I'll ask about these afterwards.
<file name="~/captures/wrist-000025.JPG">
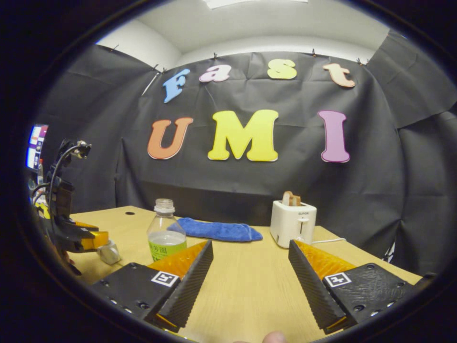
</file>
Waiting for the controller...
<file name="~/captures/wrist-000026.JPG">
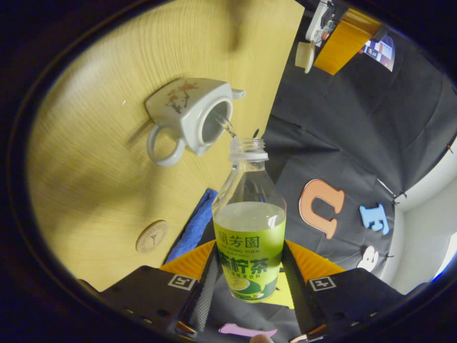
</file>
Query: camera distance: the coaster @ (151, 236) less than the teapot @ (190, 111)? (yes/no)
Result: No.
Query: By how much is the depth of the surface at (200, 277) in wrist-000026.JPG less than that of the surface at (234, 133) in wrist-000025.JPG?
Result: 70.3 cm.
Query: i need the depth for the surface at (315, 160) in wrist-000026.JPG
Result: 83.8 cm.
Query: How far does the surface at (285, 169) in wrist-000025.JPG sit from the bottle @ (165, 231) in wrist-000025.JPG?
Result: 59.0 cm.
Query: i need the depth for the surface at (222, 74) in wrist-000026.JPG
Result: 19.5 cm.
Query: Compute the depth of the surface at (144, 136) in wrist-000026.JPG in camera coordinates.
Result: 14.5 cm.
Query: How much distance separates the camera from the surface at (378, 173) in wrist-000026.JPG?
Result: 82.4 cm.
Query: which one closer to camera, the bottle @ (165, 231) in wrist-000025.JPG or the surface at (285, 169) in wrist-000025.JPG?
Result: The bottle @ (165, 231) in wrist-000025.JPG.
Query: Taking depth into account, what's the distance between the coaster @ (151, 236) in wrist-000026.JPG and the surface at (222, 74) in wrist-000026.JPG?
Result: 34.1 cm.
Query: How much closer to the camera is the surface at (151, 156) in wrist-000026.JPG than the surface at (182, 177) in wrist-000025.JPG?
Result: 70.2 cm.
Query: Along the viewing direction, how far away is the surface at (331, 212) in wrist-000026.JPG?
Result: 67.8 cm.
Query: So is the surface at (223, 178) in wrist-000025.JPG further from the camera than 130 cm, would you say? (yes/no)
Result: No.
